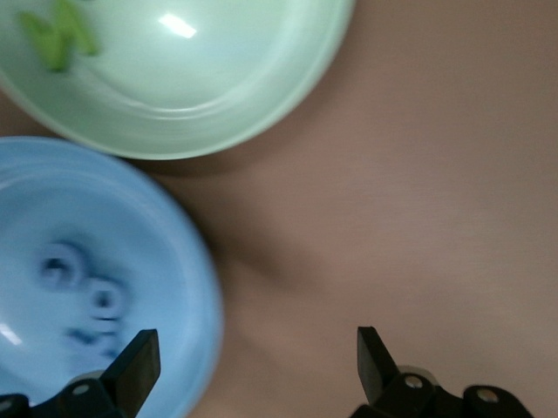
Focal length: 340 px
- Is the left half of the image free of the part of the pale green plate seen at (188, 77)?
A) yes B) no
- B)
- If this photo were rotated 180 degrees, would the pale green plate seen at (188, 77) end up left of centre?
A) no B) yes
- A)
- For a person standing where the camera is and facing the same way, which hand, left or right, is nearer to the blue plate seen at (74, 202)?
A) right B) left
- B)
